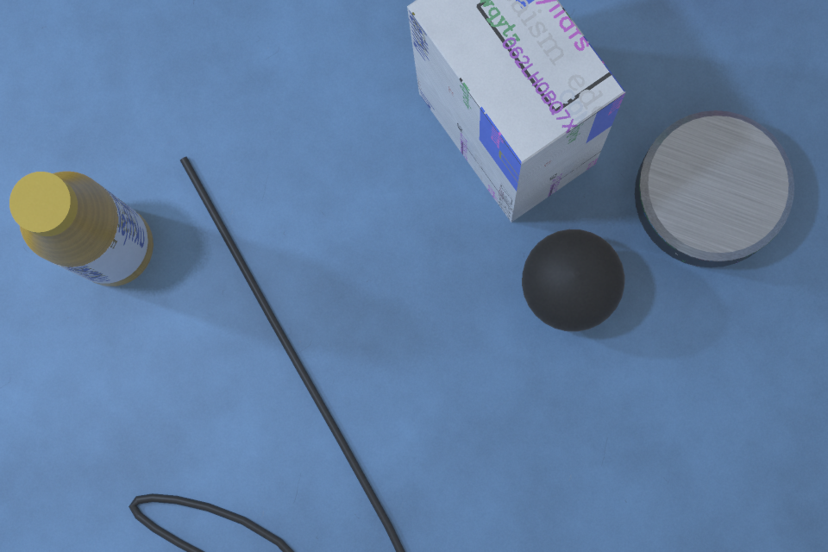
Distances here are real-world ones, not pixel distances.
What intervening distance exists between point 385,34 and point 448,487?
10.53 inches

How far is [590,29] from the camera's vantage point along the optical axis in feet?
2.75

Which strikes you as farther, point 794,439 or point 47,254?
point 794,439

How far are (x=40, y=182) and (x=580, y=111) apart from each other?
0.861ft

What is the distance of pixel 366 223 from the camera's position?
32.61 inches

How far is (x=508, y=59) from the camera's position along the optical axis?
66.9 centimetres

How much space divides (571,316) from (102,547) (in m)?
0.30

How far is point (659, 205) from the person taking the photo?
0.79 meters

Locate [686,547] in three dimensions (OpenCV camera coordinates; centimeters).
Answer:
(15.3, 15.2, 79.8)

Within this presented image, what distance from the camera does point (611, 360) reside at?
32.00 inches

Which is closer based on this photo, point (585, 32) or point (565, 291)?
point (565, 291)

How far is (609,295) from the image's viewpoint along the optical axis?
2.526 feet

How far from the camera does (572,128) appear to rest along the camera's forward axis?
664 mm

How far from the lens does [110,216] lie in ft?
2.41

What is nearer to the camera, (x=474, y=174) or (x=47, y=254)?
(x=47, y=254)

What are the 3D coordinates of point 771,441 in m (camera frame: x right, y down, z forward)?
(0.201, 0.093, 0.803)

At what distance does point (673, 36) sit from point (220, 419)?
344 millimetres
